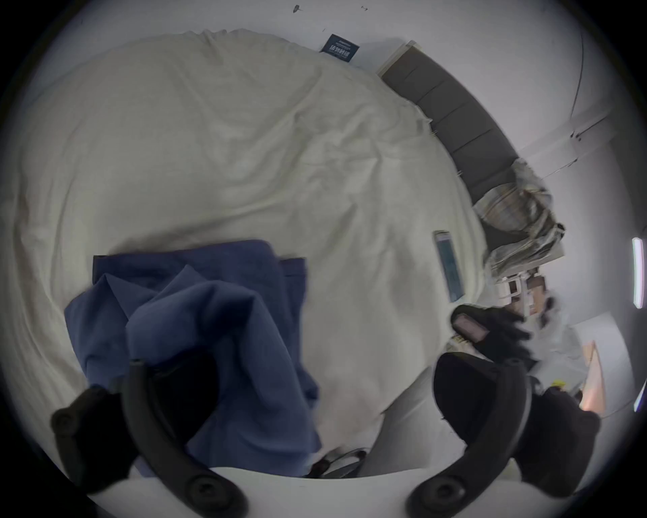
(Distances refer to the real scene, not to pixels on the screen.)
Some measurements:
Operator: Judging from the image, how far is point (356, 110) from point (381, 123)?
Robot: 83 mm
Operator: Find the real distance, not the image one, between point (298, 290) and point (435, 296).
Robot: 291 mm
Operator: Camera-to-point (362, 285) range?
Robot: 239 mm
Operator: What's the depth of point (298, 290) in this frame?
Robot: 185 mm
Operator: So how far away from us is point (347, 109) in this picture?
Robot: 343 mm
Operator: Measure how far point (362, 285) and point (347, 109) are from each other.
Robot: 384 mm
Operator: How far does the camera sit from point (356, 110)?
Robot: 362 mm
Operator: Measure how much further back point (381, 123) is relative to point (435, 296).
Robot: 68 mm
